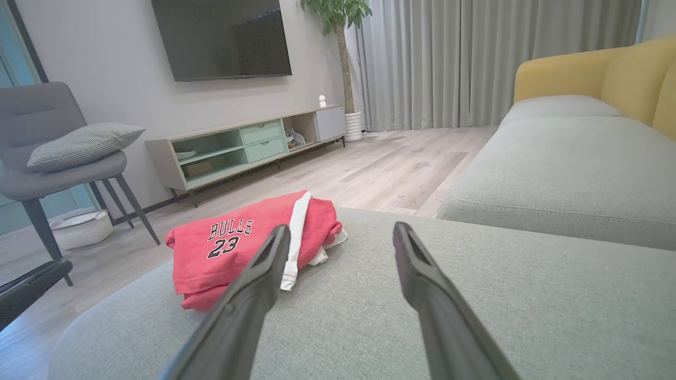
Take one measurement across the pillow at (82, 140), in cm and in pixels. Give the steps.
True size ≈ 16.8 cm
Opposite edges: (78, 128), (91, 162)
Apparent size = sqrt((91 - 78)^2 + (162 - 128)^2) = 36 px
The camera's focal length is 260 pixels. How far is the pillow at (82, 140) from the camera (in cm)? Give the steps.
Distance = focal length * true size / apparent size = 260 * 16.8 / 36 = 121.3 cm
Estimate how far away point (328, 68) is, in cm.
321.4
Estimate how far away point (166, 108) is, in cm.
190.4
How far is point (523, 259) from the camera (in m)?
0.294
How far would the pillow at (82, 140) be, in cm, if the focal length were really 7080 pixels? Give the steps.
Distance = focal length * true size / apparent size = 7080 * 16.8 / 36 = 3304.0 cm
